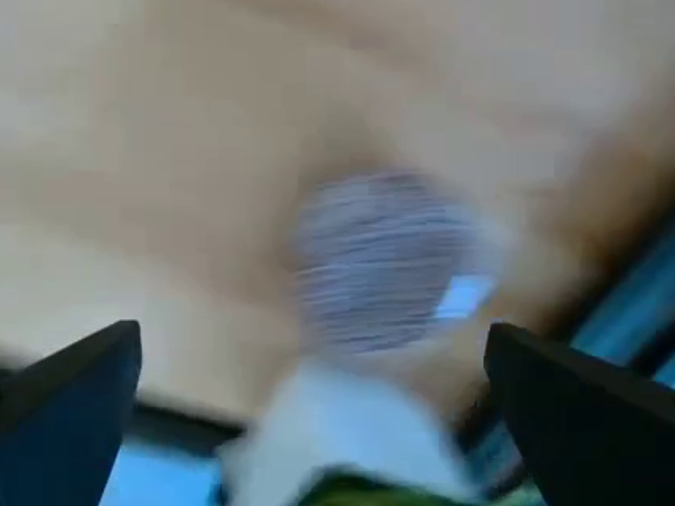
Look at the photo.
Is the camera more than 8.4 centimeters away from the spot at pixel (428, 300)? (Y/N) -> Y
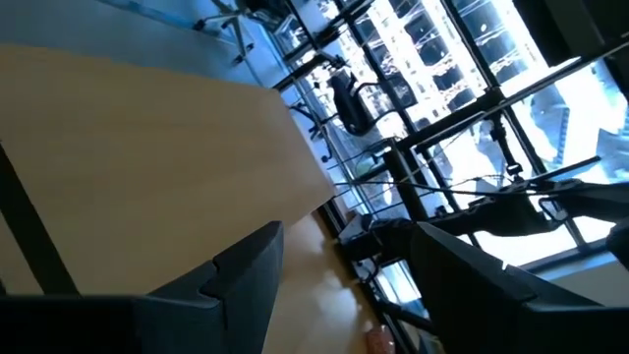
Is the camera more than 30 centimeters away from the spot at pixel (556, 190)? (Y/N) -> Y
